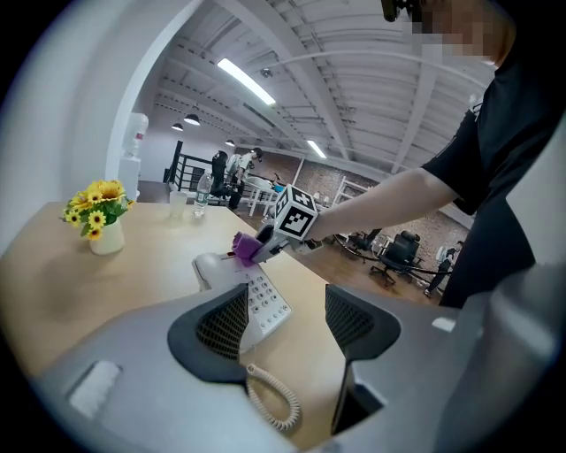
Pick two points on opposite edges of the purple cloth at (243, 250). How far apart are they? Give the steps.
True size ≈ 5.5 cm
Edge pixels: (240, 258), (249, 237)
Size in the image = √((249 − 240)² + (258 − 237)²) = 23 px
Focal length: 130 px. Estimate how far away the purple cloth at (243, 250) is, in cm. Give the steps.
Depth = focal length × true size / size in the image = 130 × 5.5 / 23 = 31.1 cm
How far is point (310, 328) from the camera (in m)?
0.273
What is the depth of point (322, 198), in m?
4.976
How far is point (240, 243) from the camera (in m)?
0.289
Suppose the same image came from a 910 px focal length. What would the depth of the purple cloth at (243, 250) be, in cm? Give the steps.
Depth = focal length × true size / size in the image = 910 × 5.5 / 23 = 217.6 cm
